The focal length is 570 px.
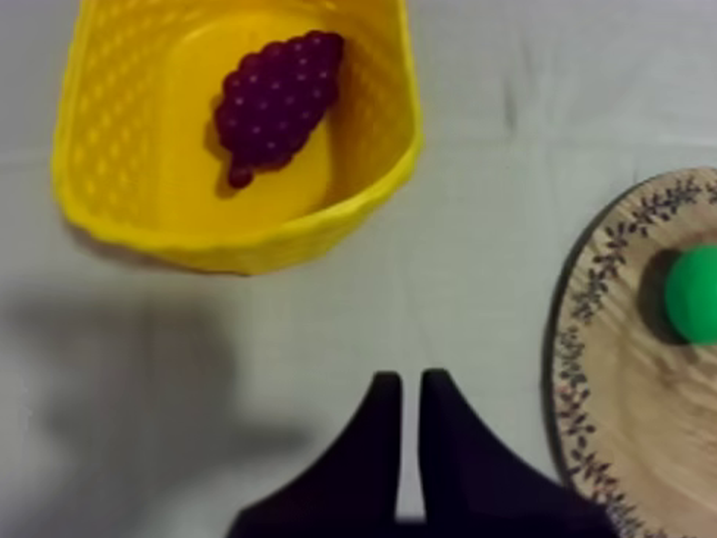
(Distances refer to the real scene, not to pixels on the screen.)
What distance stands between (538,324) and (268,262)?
18.1cm

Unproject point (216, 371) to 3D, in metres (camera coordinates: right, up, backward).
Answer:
(-0.091, -0.065, -0.352)

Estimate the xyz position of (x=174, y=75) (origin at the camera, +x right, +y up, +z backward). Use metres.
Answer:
(-0.140, 0.145, -0.395)

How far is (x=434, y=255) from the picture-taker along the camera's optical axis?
375mm

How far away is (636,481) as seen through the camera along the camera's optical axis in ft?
1.091

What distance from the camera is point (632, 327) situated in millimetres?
362

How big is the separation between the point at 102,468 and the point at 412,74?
30.8 centimetres

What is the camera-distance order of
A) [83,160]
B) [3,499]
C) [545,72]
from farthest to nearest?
[545,72], [3,499], [83,160]

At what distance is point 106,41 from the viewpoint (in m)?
0.312

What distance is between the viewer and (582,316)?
35.8cm

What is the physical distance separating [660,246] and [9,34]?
1.877 ft

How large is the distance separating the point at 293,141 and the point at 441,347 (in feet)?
0.529

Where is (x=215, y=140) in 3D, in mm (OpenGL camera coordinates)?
(-102, 90, -386)

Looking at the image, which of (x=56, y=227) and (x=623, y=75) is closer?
(x=56, y=227)

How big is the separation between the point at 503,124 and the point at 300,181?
0.504 feet

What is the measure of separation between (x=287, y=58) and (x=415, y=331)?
19.6 centimetres

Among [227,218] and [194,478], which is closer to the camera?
[194,478]

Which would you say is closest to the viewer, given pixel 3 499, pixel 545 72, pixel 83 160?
pixel 83 160

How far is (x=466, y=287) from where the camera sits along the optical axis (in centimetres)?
37.0

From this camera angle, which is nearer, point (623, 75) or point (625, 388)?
point (625, 388)

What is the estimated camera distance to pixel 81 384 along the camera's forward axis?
0.345 metres

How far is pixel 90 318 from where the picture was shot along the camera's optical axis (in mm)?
356

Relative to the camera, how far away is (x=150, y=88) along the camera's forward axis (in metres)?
0.375
